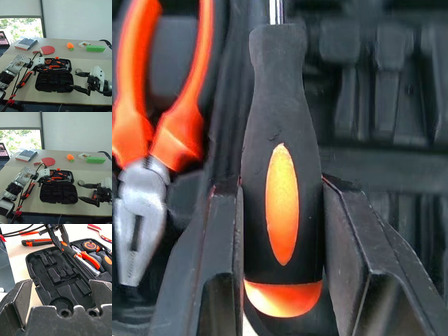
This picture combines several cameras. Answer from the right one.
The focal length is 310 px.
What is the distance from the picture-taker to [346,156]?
12.5 centimetres

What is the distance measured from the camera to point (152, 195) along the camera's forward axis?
0.357 feet

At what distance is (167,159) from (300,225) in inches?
2.35

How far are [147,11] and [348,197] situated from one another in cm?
11.7

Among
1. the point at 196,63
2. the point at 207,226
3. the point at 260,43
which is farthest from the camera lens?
the point at 196,63

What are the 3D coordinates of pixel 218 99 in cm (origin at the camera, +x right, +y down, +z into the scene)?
(-2.3, -2.6, 11.8)

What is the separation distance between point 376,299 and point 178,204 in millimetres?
73

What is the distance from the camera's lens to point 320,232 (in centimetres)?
8.2

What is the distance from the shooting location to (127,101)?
4.57 inches

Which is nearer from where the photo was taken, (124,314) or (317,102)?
(124,314)

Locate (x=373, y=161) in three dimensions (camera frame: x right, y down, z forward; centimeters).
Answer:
(3.6, -0.3, 12.4)

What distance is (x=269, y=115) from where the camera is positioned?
0.087 metres

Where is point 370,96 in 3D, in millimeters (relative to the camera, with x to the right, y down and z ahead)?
(35, -28, 125)

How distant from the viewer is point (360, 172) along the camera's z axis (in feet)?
0.405

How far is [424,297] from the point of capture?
57 mm

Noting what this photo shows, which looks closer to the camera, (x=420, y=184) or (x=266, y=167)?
(x=266, y=167)

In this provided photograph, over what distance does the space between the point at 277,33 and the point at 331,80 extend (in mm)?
39

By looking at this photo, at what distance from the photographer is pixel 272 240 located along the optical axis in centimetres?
7.8

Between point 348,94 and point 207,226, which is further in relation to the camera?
point 348,94

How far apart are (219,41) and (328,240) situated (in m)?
0.089

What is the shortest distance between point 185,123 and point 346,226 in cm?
7.3

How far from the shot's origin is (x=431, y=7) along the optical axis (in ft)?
0.446

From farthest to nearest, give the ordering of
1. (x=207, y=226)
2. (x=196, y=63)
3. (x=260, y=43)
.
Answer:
1. (x=196, y=63)
2. (x=260, y=43)
3. (x=207, y=226)
